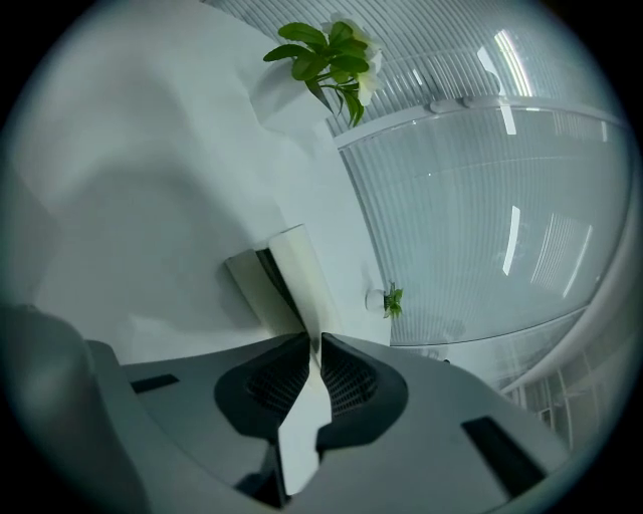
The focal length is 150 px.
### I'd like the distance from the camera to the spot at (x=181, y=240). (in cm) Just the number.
8.1

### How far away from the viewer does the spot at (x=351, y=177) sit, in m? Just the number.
0.415

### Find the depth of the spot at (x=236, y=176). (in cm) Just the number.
12.1

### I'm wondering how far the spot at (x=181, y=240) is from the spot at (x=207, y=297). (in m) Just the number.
0.043

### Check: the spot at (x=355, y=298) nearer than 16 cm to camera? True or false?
false

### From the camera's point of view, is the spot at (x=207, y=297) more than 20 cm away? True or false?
false

